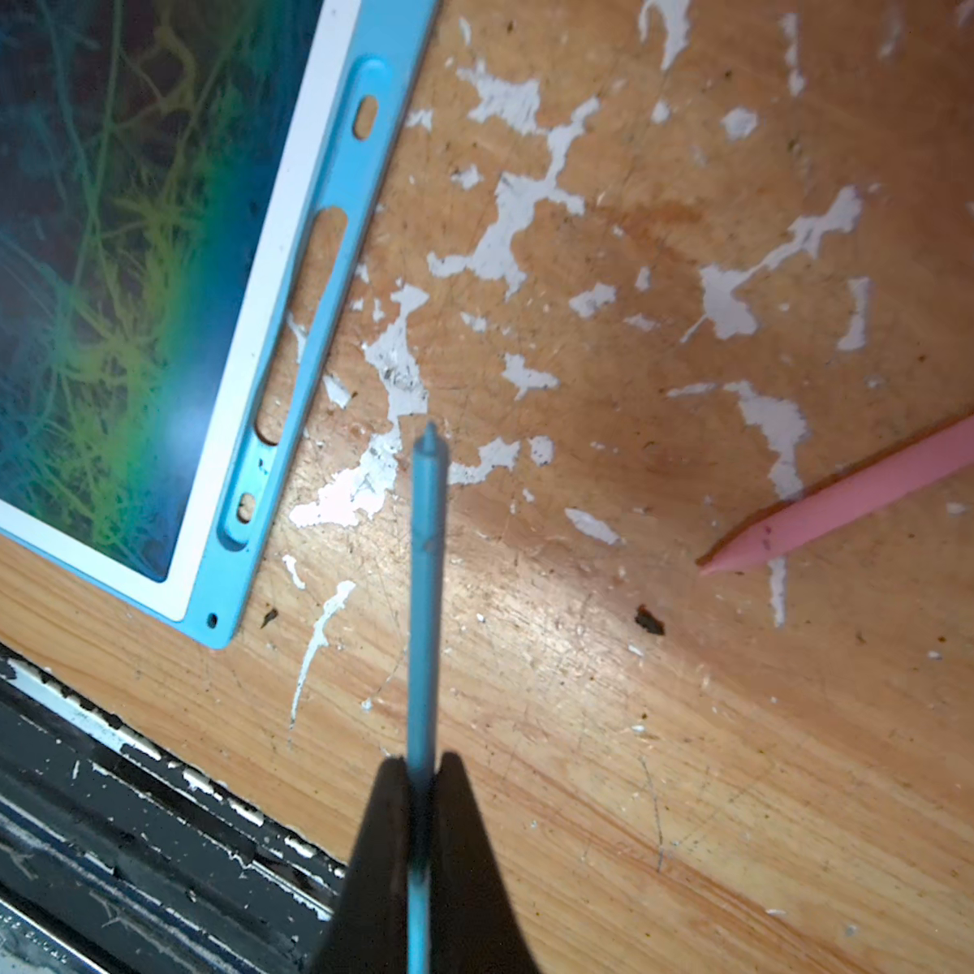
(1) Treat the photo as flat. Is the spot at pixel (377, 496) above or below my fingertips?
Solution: above
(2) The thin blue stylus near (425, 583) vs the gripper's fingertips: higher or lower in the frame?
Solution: higher
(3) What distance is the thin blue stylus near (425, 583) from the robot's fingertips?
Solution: 40 mm
